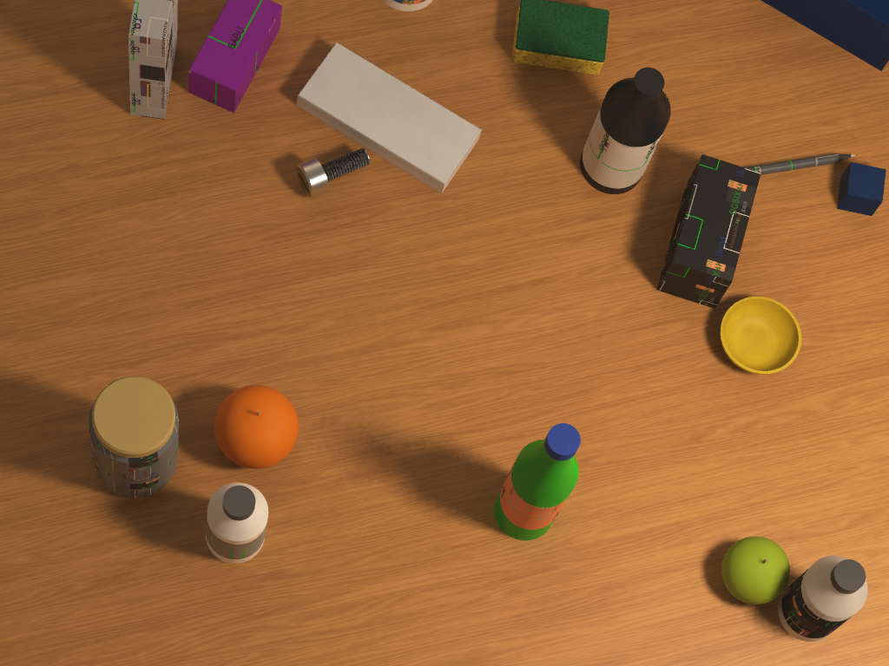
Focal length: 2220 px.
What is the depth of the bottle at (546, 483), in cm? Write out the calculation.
Real size ~ 5.8 cm
Edges: (512, 466), (569, 495)
Apparent size = sqrt((569 - 512)**2 + (495 - 466)**2) = 64 px
Depth = focal length * real size / apparent size = 2220 * 5.8 / 64 = 201.2 cm
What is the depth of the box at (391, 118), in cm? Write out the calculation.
Real size ~ 18.0 cm
Edges: (314, 72), (462, 162)
Apparent size = sqrt((462 - 314)**2 + (162 - 72)**2) = 173 px
Depth = focal length * real size / apparent size = 2220 * 18.0 / 173 = 231.0 cm
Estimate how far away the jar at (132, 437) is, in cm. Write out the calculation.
Real size ~ 8.0 cm
Edges: (90, 437), (178, 437)
Apparent size = 178 - 90 = 88 px
Depth = focal length * real size / apparent size = 2220 * 8.0 / 88 = 201.8 cm
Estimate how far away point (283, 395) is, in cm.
214.8
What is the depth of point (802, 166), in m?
2.355
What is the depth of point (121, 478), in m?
2.088
